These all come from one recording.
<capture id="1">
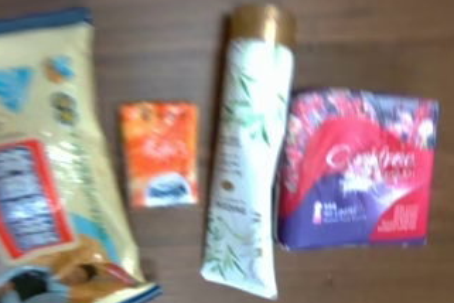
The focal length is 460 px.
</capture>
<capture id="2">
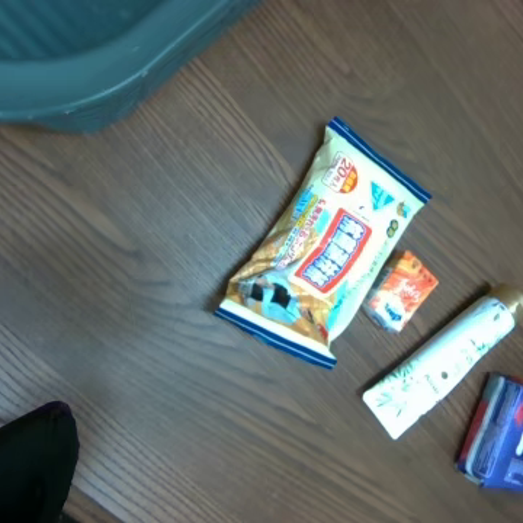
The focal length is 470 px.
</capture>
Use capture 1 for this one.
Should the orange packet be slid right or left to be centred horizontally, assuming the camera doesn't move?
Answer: Right
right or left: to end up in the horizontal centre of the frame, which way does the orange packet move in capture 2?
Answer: Left
